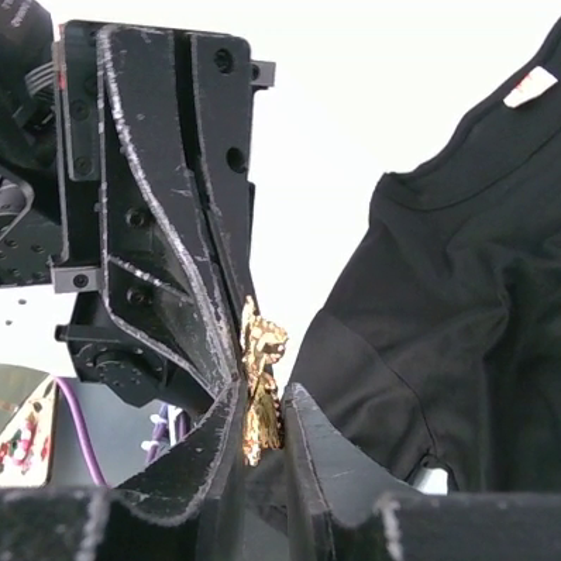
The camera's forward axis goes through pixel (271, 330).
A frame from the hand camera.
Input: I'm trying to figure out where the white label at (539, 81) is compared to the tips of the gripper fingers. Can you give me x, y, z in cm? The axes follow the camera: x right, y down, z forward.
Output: (18.0, -18.4, 21.5)
